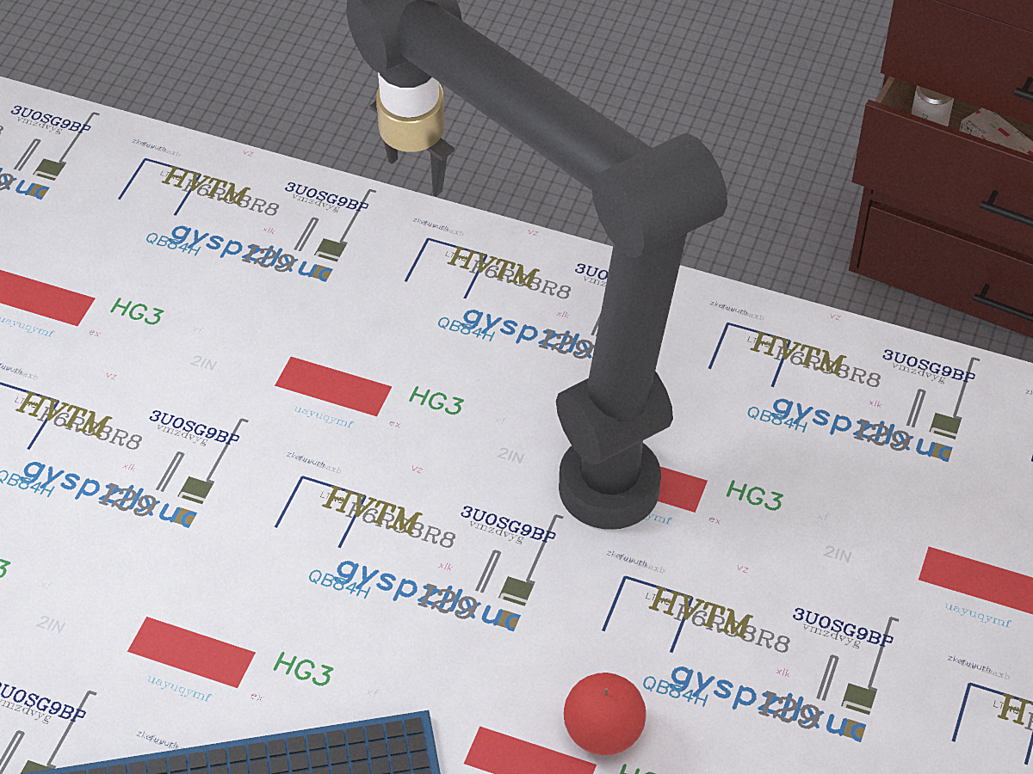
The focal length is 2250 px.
Give me the range from the camera to the spot at pixel [65, 768].
1. 1.52 m
2. 3.04 m
3. 2.15 m
Answer: 3.
From where this photo was taken, how far away is the spot at pixel [416, 123]?
1. 1.30 m
2. 2.34 m
Answer: 2.
distance from camera to the spot at pixel [593, 169]?
1. 1.25 m
2. 1.98 m
3. 0.79 m
Answer: 2.
How far would I have to move to get from the spot at pixel [576, 439] to the spot at pixel [416, 123] in a straight line?
1. 0.81 m
2. 0.37 m
Answer: 2.
Checking: how far is the spot at pixel [117, 480] from my camera right now?
1. 1.48 m
2. 2.38 m
Answer: 2.
how far the spot at pixel [64, 435] from the spot at pixel [117, 480]
1. 0.09 m
2. 0.15 m
Answer: 1.
depth of the spot at pixel [576, 439]
1. 1.23 m
2. 2.26 m
Answer: 2.
